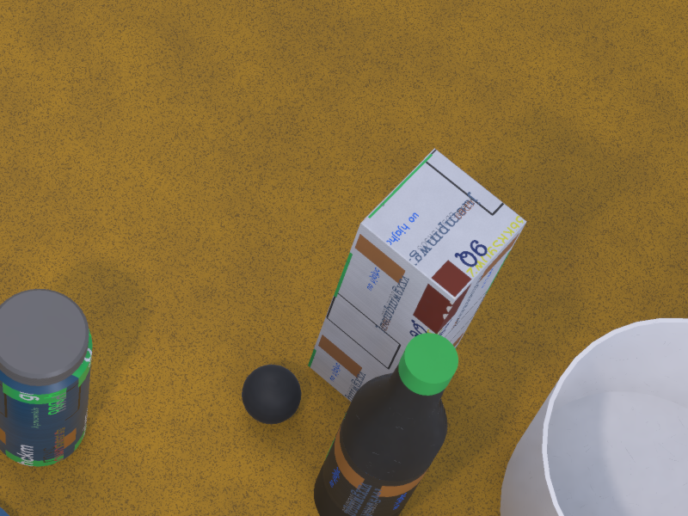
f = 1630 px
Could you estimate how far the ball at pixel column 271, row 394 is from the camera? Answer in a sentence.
Looking through the camera, the ball at pixel column 271, row 394 is about 1074mm away.
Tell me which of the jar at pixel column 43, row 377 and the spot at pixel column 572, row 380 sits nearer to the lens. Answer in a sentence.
Between the spot at pixel column 572, row 380 and the jar at pixel column 43, row 377, the nearer to the camera turns out to be the jar at pixel column 43, row 377.
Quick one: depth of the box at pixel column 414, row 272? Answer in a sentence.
In camera coordinates, the box at pixel column 414, row 272 has a depth of 942mm.
